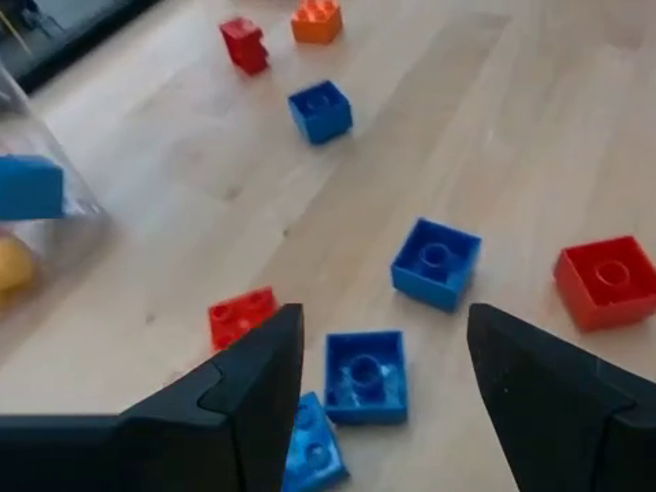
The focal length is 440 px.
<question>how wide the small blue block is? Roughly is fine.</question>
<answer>Maybe 3 centimeters.</answer>
